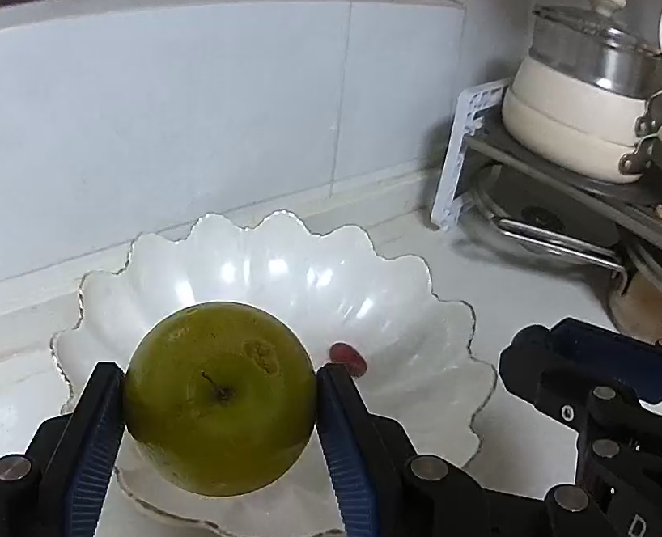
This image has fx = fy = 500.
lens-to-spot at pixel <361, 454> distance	8.5 cm
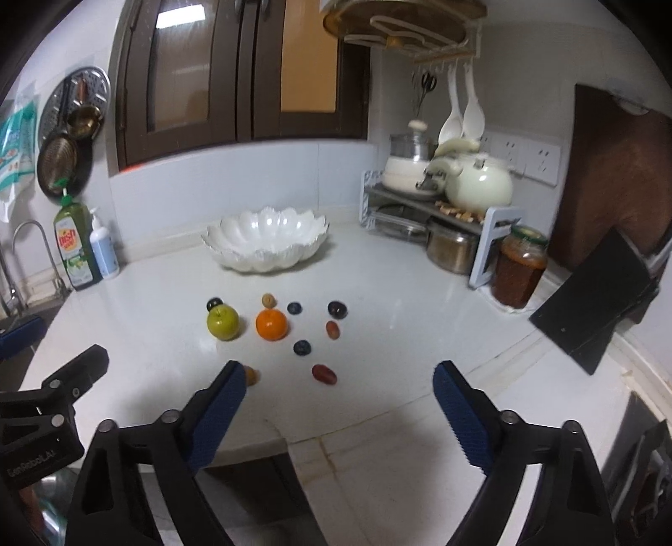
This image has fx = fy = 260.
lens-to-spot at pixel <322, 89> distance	61.4 cm
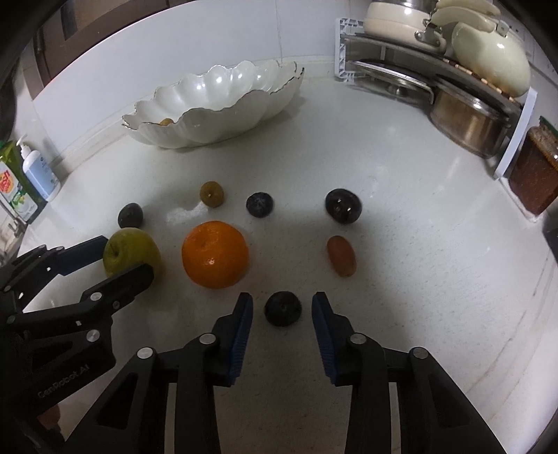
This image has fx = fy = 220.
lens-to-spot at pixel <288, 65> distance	27.4 cm
